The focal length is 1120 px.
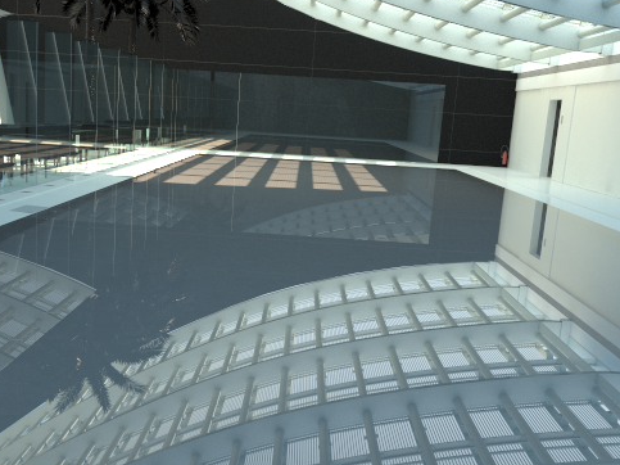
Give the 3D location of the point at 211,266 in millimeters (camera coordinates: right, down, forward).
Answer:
(-980, 334, 11233)

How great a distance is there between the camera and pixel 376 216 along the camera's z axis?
18.4 metres

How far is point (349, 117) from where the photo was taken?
40.6 meters

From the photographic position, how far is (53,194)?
18.3m

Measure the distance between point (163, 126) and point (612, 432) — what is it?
3223cm

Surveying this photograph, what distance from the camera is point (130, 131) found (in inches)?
1187

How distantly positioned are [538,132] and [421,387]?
31336 mm

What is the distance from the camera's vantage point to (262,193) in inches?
862

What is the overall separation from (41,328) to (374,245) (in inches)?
276

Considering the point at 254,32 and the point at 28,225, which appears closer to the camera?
the point at 28,225

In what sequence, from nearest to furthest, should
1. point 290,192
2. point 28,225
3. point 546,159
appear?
point 28,225 < point 290,192 < point 546,159

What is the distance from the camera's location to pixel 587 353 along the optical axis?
8041mm

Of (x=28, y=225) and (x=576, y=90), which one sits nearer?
(x=28, y=225)

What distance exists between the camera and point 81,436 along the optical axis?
201 inches

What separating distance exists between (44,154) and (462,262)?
983 centimetres

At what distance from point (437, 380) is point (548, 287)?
4836 millimetres

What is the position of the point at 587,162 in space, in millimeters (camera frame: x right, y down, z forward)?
(7141, -1700, 30488)

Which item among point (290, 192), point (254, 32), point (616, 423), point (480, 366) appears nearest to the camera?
point (616, 423)

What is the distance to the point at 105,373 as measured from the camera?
6406 millimetres

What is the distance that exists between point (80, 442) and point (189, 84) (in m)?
36.1

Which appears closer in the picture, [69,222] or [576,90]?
[69,222]

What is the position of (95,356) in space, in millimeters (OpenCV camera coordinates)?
(-1317, 747, 6826)

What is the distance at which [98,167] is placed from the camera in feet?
84.0
